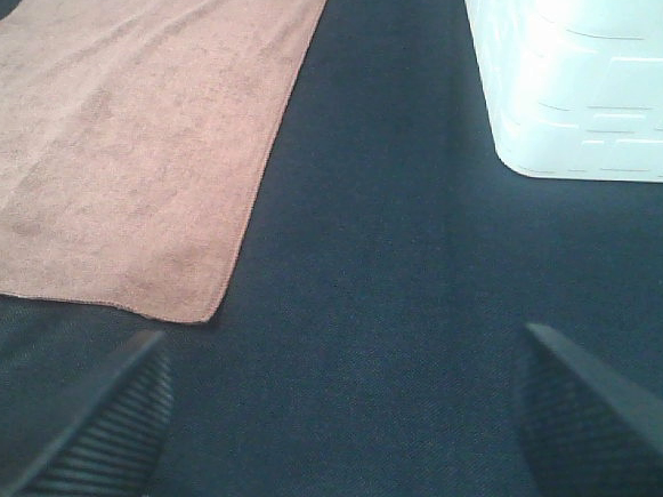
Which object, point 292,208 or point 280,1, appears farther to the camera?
point 280,1

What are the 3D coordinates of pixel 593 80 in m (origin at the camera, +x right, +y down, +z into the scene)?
(0.172, -0.110, 0.371)

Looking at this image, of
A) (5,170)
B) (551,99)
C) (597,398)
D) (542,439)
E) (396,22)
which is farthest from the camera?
(396,22)

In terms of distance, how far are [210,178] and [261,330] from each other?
5.81 inches

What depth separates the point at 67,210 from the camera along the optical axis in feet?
1.468

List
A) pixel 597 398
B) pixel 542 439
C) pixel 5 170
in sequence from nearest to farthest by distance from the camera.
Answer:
pixel 597 398, pixel 542 439, pixel 5 170

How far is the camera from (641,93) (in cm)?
37.8

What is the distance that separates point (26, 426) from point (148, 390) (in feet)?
0.083

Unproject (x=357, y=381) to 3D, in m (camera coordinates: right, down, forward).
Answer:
(0.017, 0.085, 0.372)

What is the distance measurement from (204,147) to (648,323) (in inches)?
14.49

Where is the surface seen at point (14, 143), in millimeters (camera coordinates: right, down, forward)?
(-269, -89, 488)

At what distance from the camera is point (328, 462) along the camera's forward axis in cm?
34.3

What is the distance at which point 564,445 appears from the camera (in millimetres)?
100

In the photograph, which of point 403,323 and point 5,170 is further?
point 5,170

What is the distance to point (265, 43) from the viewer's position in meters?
0.580

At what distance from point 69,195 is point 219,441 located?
236 mm

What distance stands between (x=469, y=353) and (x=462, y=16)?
404 millimetres

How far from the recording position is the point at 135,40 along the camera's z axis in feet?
1.895

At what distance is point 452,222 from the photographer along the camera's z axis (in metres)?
0.449

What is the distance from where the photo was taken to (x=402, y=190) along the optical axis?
468 mm

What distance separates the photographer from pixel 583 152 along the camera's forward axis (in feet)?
1.426

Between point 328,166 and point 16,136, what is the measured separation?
26.9 cm

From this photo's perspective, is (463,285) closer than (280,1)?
Yes
